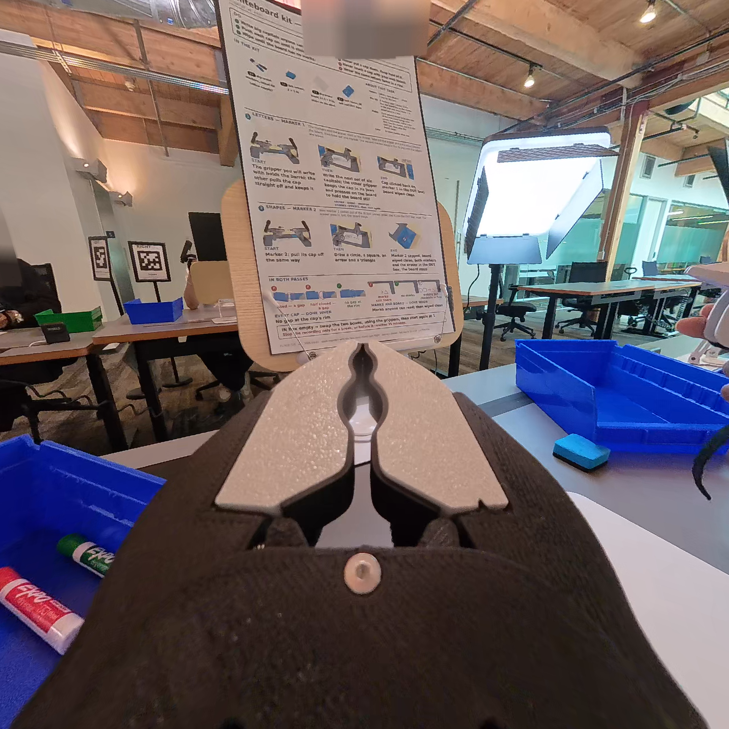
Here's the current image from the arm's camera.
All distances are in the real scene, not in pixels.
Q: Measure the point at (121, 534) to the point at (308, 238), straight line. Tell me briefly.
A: Around 36.5 cm.
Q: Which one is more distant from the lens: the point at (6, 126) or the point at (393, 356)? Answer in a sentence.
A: The point at (6, 126) is deeper.
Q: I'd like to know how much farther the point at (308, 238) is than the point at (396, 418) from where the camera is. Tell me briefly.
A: By about 30.4 cm.
